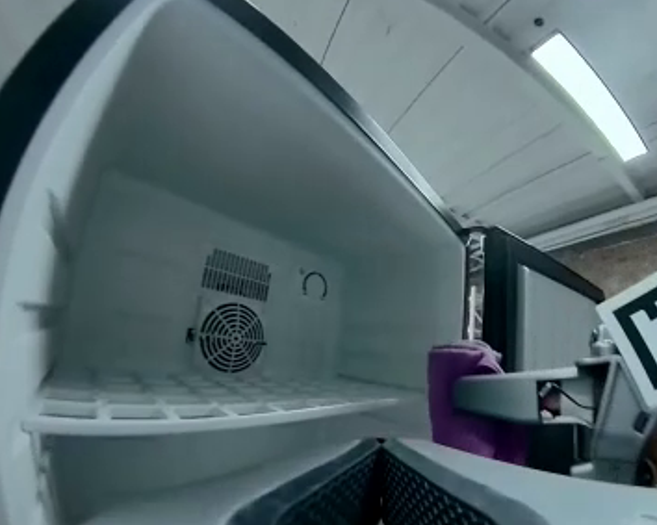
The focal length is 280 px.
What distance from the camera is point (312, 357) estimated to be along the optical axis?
15.49 inches

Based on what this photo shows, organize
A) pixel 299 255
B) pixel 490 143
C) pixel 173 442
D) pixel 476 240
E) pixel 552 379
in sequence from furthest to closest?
pixel 490 143 > pixel 299 255 > pixel 476 240 > pixel 173 442 > pixel 552 379

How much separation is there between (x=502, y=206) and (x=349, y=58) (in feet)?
7.757

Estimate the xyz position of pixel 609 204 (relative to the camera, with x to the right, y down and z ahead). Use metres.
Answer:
(3.029, -0.775, 2.183)

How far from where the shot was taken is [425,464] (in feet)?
0.234

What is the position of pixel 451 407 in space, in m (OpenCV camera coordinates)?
(0.095, 0.113, 0.186)

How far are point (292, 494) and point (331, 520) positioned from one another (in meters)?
0.020

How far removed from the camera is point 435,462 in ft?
0.235

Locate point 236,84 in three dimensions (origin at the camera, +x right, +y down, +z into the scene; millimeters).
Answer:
(-56, -105, 156)

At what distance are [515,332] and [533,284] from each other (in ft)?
0.272

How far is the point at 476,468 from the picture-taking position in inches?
2.49

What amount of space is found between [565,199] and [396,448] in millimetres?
3545

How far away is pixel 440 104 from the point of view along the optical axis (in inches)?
74.97

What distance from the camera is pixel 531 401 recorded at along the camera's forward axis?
0.132 metres

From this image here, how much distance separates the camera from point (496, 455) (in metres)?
0.150

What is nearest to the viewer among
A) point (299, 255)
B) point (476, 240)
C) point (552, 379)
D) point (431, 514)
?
point (431, 514)

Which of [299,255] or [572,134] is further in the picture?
[572,134]

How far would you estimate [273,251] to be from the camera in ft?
1.243

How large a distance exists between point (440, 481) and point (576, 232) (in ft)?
11.695

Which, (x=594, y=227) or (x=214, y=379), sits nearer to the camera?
(x=214, y=379)

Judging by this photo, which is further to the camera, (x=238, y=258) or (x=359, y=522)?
(x=238, y=258)

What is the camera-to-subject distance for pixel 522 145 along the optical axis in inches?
79.03

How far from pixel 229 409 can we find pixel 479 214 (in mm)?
3668
